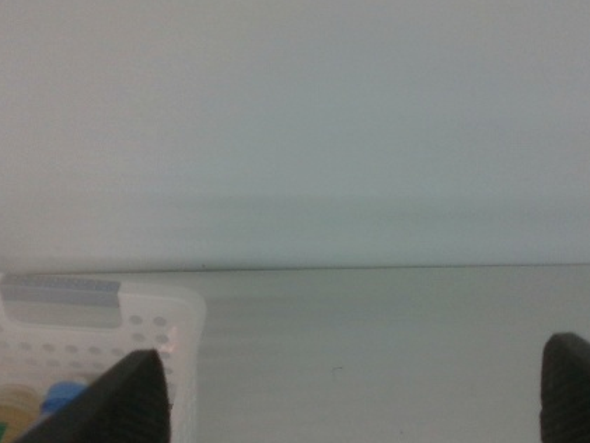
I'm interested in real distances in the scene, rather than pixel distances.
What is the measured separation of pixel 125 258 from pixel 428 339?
0.980 ft

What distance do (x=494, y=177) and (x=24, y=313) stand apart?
39.8 centimetres

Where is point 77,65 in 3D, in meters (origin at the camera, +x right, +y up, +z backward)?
(-0.167, 0.121, -0.508)

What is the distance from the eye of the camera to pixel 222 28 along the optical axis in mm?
494

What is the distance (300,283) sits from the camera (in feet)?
2.096

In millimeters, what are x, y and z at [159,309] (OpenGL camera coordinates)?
(-87, -57, -417)

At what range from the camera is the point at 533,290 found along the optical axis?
2.047 feet

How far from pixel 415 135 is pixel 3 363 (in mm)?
364

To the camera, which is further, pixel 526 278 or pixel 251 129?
pixel 526 278

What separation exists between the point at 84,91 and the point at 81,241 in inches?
6.08

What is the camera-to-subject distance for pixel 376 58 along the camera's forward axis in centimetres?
50.7

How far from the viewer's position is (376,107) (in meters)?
0.529

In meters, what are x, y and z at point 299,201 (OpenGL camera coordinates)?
(0.004, 0.019, -0.588)

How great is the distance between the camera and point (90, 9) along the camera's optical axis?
0.484 metres

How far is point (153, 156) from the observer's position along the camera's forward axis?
1.817 ft

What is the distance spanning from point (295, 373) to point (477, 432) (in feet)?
0.537

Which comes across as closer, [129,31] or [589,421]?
[589,421]

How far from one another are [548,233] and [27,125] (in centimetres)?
48.5

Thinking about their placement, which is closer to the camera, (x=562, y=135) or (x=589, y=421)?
(x=589, y=421)

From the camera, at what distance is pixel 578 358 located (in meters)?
0.104

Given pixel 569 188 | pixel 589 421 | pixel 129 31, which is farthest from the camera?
pixel 569 188

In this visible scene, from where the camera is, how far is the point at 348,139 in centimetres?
54.7

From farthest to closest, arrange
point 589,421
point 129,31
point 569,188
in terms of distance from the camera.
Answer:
point 569,188
point 129,31
point 589,421
